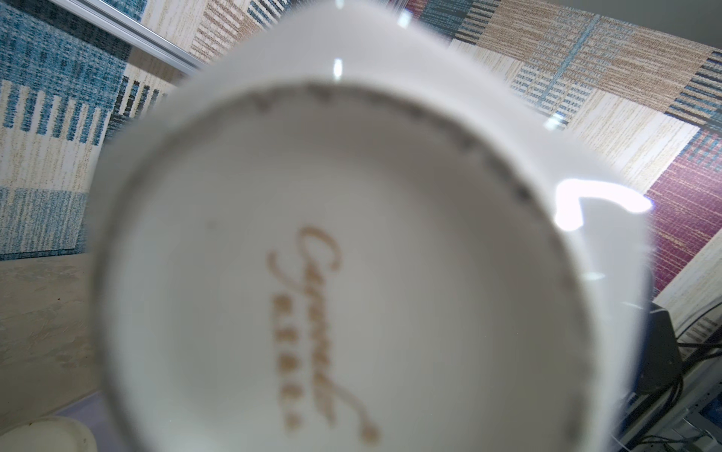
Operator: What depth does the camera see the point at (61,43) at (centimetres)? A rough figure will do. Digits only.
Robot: 34
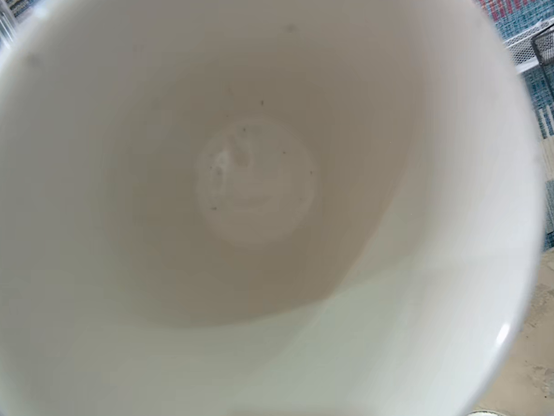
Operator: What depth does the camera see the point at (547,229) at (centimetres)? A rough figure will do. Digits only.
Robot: 62
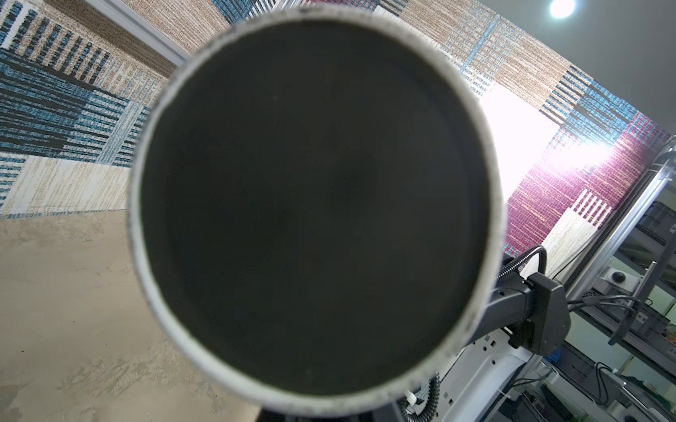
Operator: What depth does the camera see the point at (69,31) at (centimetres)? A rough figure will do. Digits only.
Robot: 39
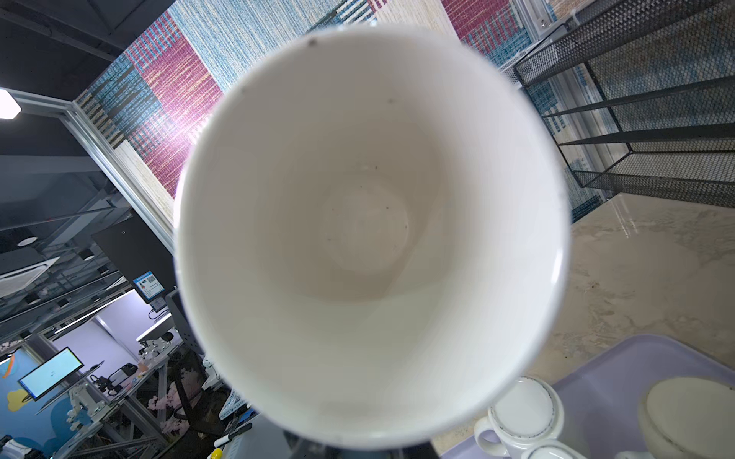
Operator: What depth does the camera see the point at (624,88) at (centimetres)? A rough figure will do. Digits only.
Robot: 52
